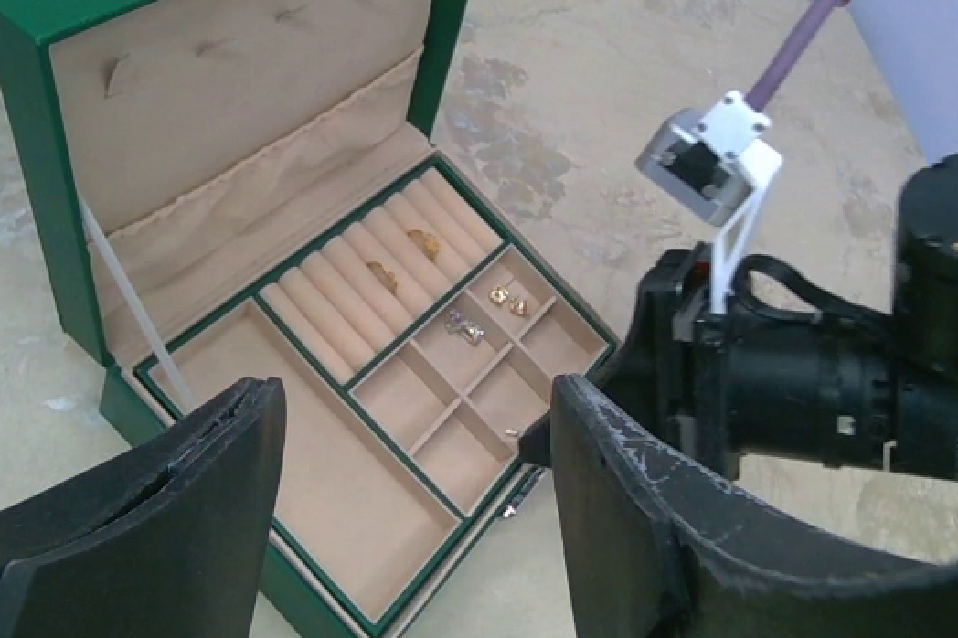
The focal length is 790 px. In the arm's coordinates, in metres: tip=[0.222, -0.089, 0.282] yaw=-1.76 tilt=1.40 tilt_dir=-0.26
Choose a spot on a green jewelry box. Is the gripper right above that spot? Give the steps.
Green jewelry box: pixel (275, 242)
Spot straight below the gripper: (199, 598)
Offset right in the picture ~ 0.002 m
Offset up in the picture ~ 0.159 m
Picture right, in the arm's axes = (cos(yaw), sin(yaw)) = (cos(-1.76), sin(-1.76)) = (-0.188, -0.982)
Picture up, in the arm's axes = (-sin(yaw), cos(yaw)) = (0.982, -0.188)
Move = offset right * picture right + offset up * picture up = 0.002 * (-0.188, -0.982) + 0.159 * (0.982, -0.188) = (0.156, -0.032) m
Goal = tip + move = (0.222, -0.089) + (0.156, -0.032) = (0.378, -0.121) m
Length of the move = sqrt(0.156**2 + (-0.032)**2) = 0.159 m
Lined up (within 0.02 m)? 0.159 >= 0.02, so no
